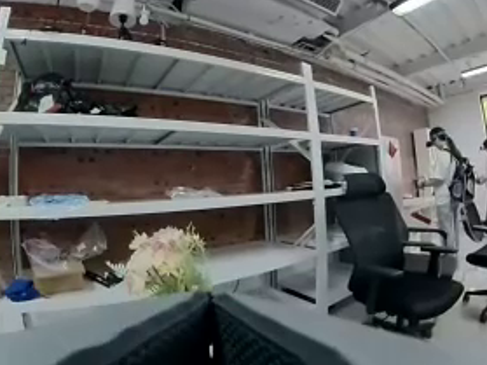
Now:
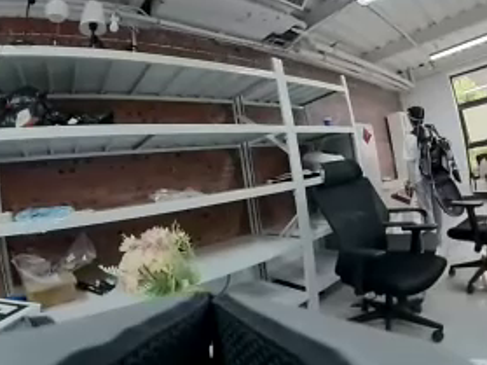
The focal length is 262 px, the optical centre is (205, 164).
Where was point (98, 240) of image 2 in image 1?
[110, 231]
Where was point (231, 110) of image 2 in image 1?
[255, 113]
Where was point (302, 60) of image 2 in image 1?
[332, 67]
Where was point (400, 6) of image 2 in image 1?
[435, 19]
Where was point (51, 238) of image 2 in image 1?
[64, 225]
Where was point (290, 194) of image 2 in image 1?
[309, 203]
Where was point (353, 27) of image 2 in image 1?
[386, 37]
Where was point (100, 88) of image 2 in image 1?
[126, 80]
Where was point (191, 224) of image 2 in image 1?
[205, 224]
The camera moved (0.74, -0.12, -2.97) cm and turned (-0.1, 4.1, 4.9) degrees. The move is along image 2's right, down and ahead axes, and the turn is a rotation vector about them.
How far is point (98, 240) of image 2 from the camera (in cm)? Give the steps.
Match in image 1: (110, 231)
Lens distortion: too large to triangulate
Depth by eye ~ 185.9 cm
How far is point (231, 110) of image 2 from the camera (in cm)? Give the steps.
Match in image 1: (255, 113)
Lens distortion: small
Corrected for the turn = (255, 113) rotated by (0.1, -4.1, -4.9) degrees = (231, 110)
Parallax in x = 231 - 231 = 0 px, too small to triangulate
Depth by eye ~ 264.5 cm
